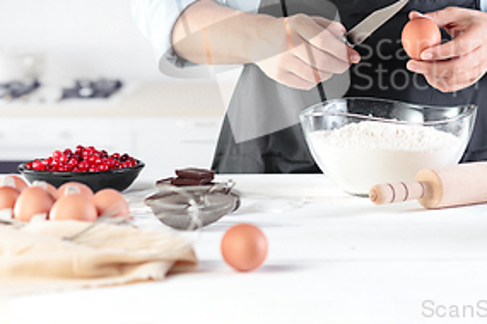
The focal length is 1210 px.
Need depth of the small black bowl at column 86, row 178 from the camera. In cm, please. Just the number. 158
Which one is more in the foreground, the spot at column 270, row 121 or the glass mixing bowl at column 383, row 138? glass mixing bowl at column 383, row 138
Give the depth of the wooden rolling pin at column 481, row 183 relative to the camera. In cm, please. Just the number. 155
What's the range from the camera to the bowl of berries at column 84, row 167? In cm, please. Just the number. 160
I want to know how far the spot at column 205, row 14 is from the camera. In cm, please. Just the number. 177
